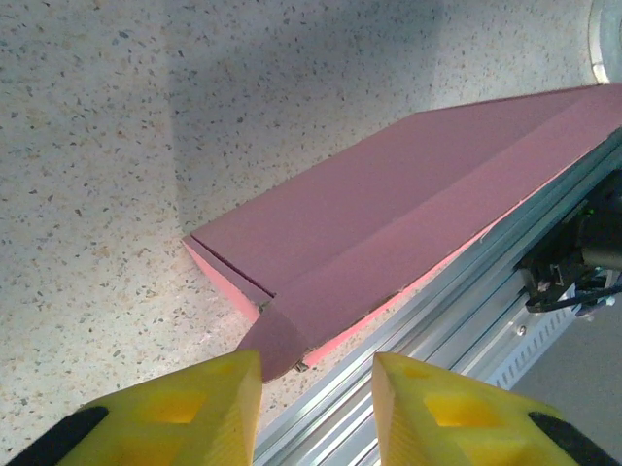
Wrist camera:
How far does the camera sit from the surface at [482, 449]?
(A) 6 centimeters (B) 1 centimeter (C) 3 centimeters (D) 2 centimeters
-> (A) 6 centimeters
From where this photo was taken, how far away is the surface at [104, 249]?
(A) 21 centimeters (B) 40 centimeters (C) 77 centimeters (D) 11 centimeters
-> (A) 21 centimeters
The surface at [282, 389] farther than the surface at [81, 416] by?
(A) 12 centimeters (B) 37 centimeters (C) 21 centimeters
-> (C) 21 centimeters
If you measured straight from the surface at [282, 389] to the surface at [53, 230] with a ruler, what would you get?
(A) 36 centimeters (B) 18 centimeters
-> (B) 18 centimeters
